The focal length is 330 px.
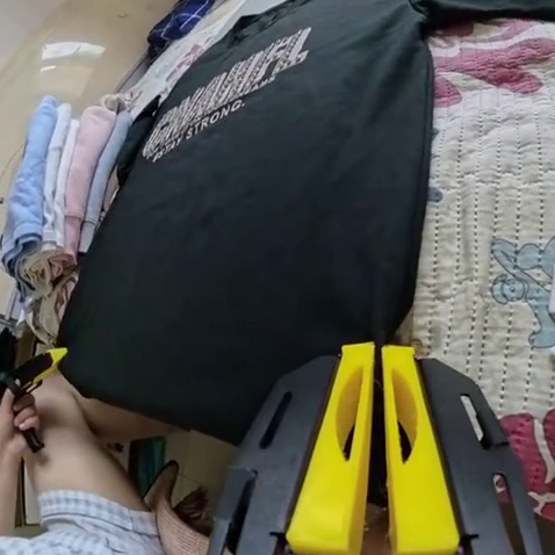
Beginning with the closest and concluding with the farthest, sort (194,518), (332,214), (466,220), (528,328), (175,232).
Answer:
1. (528,328)
2. (466,220)
3. (332,214)
4. (175,232)
5. (194,518)

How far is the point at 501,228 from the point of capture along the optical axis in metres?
0.20

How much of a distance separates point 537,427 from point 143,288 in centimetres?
48.5

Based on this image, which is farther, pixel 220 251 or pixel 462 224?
pixel 220 251

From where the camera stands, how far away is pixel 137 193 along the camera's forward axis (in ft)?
2.13

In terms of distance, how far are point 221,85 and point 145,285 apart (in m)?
0.41

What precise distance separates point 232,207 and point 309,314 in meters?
0.18

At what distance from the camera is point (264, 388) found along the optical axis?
0.903 feet

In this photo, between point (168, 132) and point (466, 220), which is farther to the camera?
point (168, 132)

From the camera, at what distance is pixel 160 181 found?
0.58 m

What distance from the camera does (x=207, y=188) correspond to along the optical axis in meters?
0.45

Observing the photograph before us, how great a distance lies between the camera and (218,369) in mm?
316

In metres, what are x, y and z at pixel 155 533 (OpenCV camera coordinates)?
(-0.301, 0.505, 0.548)

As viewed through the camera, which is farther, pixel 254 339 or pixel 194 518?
pixel 194 518

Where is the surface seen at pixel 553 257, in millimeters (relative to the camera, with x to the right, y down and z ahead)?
(181, -24, 171)

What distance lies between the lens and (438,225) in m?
0.23

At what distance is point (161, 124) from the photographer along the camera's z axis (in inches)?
29.39

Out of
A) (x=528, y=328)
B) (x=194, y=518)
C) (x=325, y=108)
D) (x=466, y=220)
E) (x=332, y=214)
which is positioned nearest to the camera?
(x=528, y=328)

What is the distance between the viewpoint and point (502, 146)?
0.743 feet

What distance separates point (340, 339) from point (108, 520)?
0.63 m

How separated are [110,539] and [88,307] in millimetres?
441

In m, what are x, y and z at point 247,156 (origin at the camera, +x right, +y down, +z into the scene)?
(-0.042, -0.152, 0.415)

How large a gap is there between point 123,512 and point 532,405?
73.1 cm
